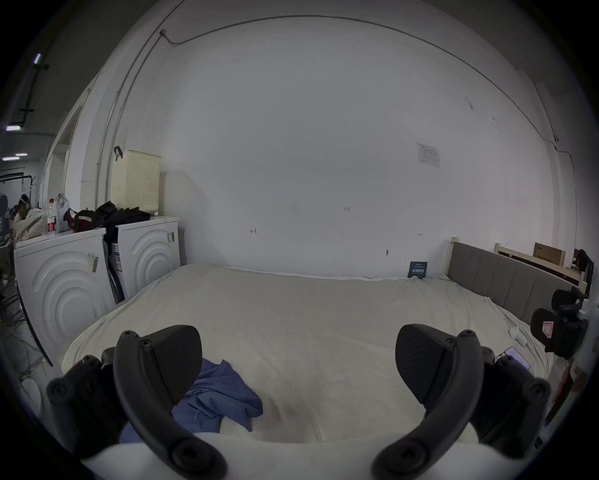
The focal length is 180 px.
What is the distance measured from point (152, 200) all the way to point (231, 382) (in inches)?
56.15

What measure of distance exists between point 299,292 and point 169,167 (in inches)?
59.18

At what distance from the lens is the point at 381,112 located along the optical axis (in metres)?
1.020

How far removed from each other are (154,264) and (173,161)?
2.999 feet

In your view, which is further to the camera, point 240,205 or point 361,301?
point 240,205

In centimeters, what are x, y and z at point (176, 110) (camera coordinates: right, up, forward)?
(-117.3, 123.7, 110.2)

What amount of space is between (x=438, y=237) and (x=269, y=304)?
53.10 inches

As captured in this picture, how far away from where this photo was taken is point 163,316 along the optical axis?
20.76 inches

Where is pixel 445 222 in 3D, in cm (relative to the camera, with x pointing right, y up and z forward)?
(118.4, 14.9, 112.5)

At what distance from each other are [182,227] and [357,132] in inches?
61.65

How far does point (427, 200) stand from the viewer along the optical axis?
1114 millimetres

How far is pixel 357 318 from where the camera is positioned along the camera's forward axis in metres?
0.669

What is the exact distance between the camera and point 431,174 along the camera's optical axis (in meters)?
1.073

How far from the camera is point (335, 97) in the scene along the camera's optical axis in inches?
40.54

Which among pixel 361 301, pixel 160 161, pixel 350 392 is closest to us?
pixel 350 392

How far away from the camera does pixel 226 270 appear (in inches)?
42.57

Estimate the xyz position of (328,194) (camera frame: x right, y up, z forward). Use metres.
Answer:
(0.198, 0.316, 1.170)

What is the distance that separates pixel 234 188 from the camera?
1.210 metres

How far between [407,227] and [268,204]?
1.033 meters

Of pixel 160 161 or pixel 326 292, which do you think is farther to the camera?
pixel 160 161

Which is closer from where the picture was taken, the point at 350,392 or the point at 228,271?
the point at 350,392

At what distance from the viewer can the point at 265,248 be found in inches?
49.72

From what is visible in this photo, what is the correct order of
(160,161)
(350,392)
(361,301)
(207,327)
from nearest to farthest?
1. (350,392)
2. (207,327)
3. (361,301)
4. (160,161)
